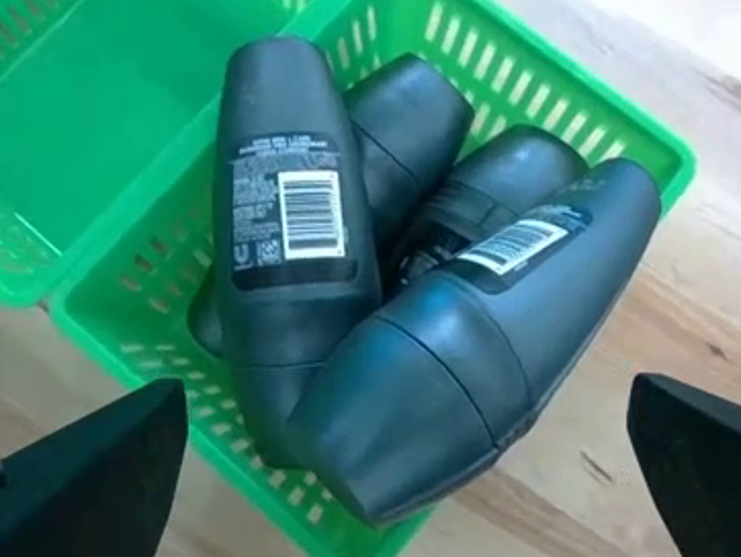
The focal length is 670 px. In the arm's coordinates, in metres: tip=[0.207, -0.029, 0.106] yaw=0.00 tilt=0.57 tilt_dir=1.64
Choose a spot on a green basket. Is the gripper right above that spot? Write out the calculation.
Green basket: at (408, 9)
Where the gripper would land: (422, 420)
Error right in the picture: about -0.001 m
Error up in the picture: about 0.131 m
Picture right, in the arm's axes = (cos(yaw), sin(yaw)) = (cos(0.00), sin(0.00)) = (1.000, 0.000)
Picture up, in the arm's axes = (-sin(yaw), cos(yaw)) = (0.000, 1.000)
Move = error right * picture right + error up * picture up = -0.001 * (1.000, 0.000) + 0.131 * (0.000, 1.000) = (-0.001, 0.131) m
New position = tip + move = (0.207, -0.029) + (-0.001, 0.131) = (0.206, 0.102) m
Distance to move = sqrt((-0.001)^2 + 0.131^2) = 0.131 m
Lined up (within 0.02 m)? 0.131 >= 0.02, so no
